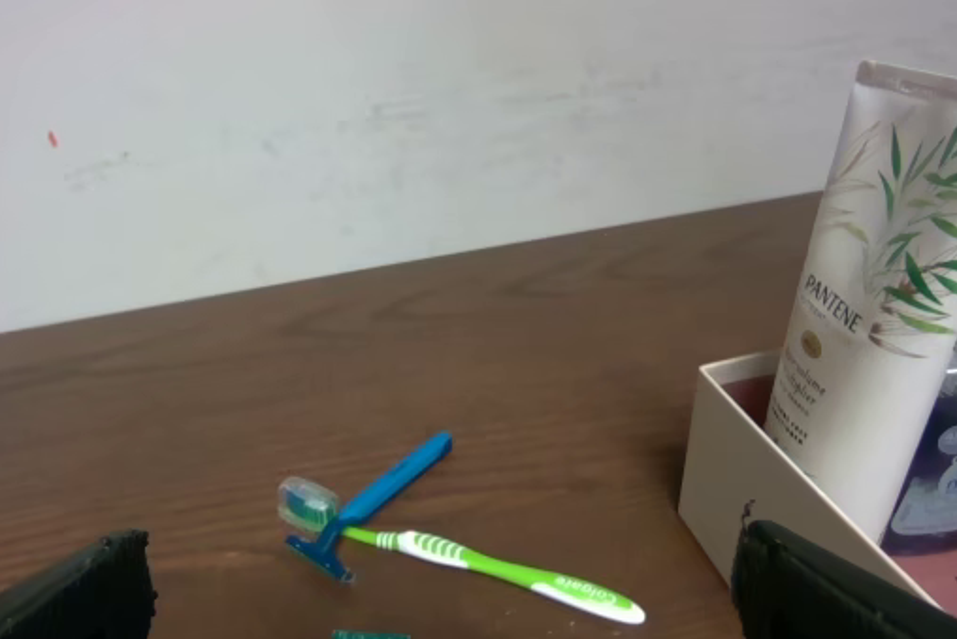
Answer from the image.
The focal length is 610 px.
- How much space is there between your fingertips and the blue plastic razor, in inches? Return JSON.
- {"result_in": 10.6}
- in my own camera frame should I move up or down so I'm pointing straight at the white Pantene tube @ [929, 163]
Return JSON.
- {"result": "up"}
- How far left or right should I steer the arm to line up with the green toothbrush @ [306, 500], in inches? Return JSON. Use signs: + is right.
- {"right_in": -2.6}
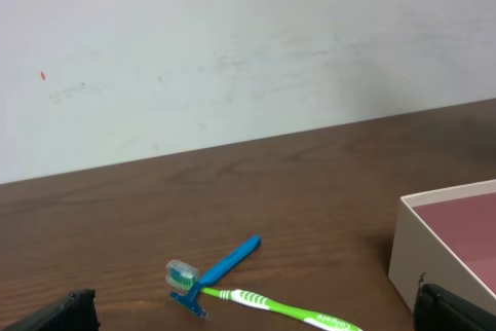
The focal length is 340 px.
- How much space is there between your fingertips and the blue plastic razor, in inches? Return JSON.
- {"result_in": 10.0}
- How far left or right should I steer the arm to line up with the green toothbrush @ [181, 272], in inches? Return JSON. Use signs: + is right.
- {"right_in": -2.6}
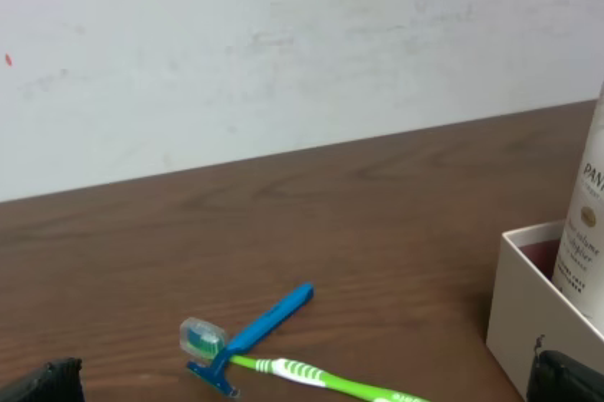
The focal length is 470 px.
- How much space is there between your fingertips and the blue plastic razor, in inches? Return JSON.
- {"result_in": 10.3}
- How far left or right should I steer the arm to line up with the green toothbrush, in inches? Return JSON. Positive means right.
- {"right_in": -2.6}
